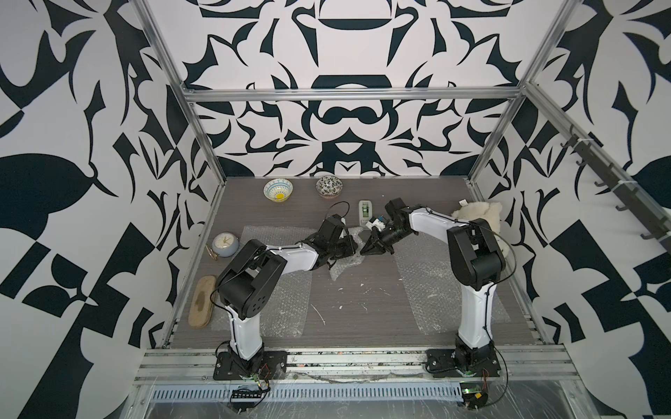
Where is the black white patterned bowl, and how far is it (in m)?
(329, 187), 1.164 m
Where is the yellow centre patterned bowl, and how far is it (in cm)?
(278, 190), 116.3 cm
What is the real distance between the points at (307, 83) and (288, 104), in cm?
11.1
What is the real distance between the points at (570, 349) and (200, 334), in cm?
109.4
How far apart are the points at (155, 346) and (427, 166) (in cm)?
123.6
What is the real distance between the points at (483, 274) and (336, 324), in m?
0.47
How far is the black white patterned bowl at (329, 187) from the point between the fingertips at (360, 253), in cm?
36.5
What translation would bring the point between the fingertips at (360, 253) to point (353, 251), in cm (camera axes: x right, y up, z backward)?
-3.0, 2.3, 8.0
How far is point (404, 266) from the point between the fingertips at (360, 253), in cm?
17.2
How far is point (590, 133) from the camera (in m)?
0.70
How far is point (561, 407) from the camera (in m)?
0.71
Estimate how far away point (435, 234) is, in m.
0.66
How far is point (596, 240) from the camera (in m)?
0.69
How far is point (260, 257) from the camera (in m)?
0.55
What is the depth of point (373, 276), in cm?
93.2
